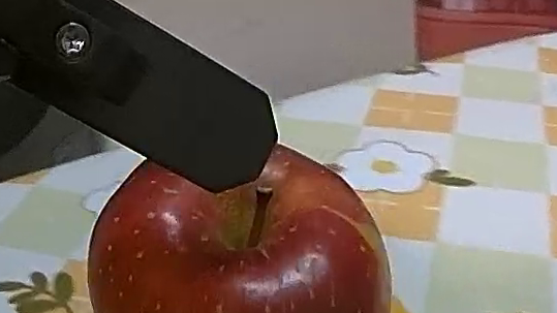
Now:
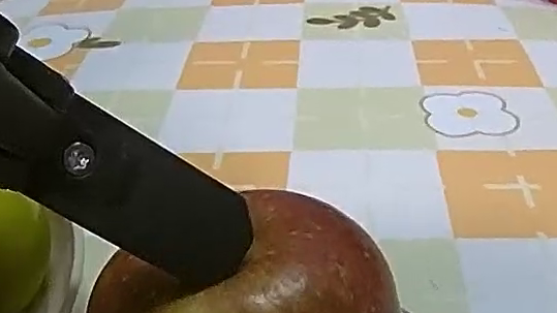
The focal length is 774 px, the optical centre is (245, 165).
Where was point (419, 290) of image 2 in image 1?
out of view
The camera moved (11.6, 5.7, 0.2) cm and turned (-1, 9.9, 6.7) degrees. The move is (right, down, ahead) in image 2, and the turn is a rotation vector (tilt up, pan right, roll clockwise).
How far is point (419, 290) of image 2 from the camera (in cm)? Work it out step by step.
Match in image 1: out of view, so can't triangulate
Depth ≈ 21.7 cm
